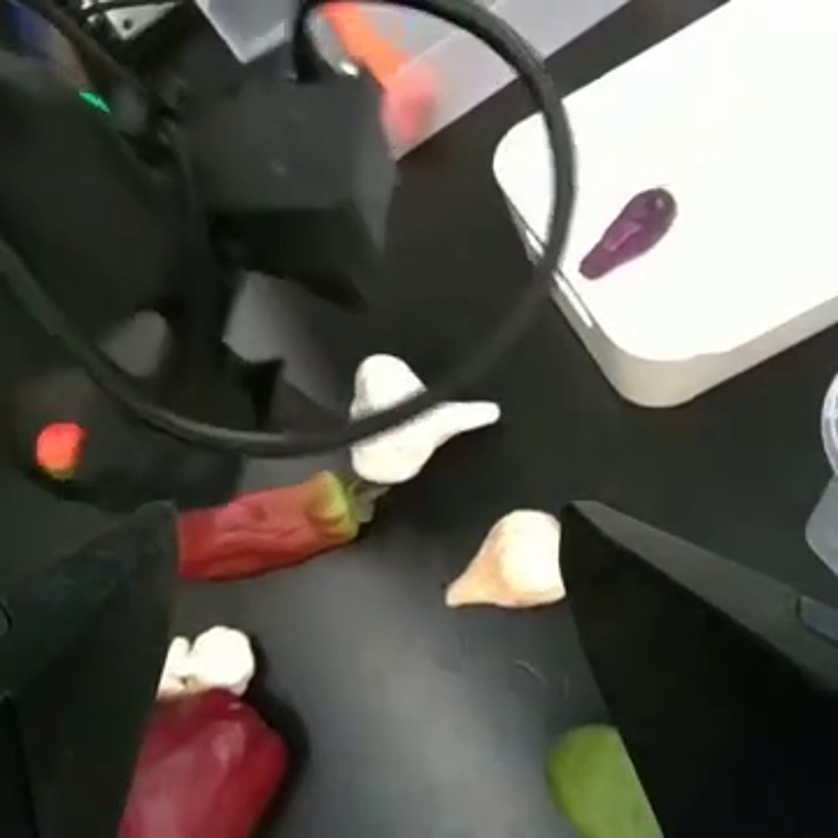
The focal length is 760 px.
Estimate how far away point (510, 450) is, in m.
0.391
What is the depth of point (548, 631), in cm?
35.5
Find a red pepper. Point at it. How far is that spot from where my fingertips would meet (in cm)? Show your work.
Where the fingertips would meet: at (391, 547), depth: about 10.9 cm
Red pepper: at (252, 536), depth: about 38.6 cm
Ahead = object depth - fingertip depth = 38.6 - 10.9 = 27.7 cm
Right of the fingertips: about -4.4 cm
Down from the fingertips: about 4.2 cm
Straight-line distance = sqrt(ahead^2 + right^2 + down^2) = sqrt(27.7^2 + (-4.4)^2 + 4.2^2) = 28.4 cm
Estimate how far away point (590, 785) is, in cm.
29.4
